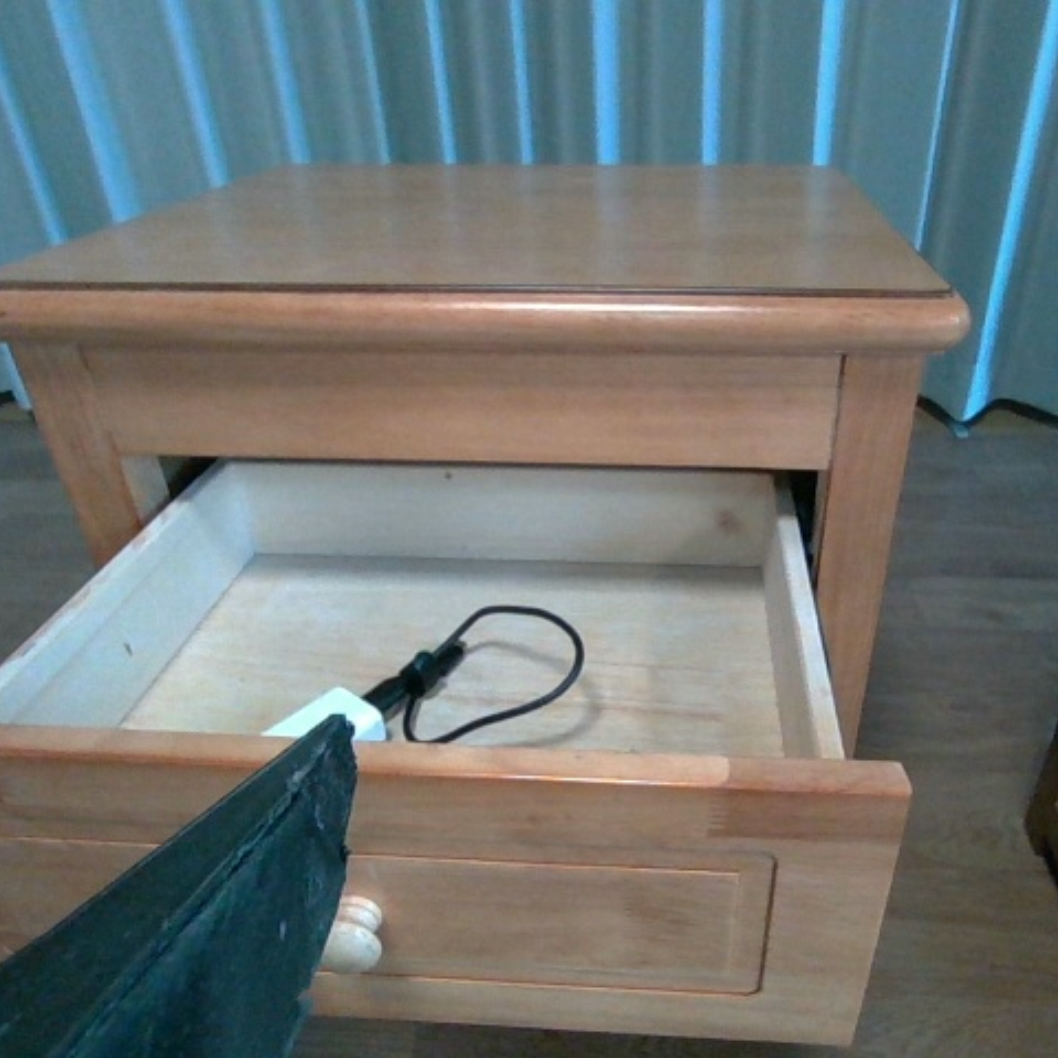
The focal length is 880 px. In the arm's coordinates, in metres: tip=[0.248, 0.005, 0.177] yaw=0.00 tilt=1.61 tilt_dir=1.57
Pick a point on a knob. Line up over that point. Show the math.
Knob: pixel (362, 937)
Going straight down, the gripper lands: below the picture
Offset right in the picture ≈ -0.103 m
Offset up in the picture ≈ 0.119 m
Picture right, in the arm's axes = (cos(yaw), sin(yaw)) = (cos(0.00), sin(0.00)) = (1.000, 0.000)
Picture up, in the arm's axes = (-sin(yaw), cos(yaw)) = (0.000, 1.000)
Move = offset right × picture right + offset up × picture up = -0.103 × (1.000, 0.000) + 0.119 × (0.000, 1.000) = (-0.103, 0.119) m
Goal = tip + move = (0.248, 0.005) + (-0.103, 0.119) = (0.145, 0.124) m
Distance to move = √((-0.103)² + 0.119²) = 0.157 m
Lined up already (within 0.02 m)? 0.157 ≥ 0.02, so no
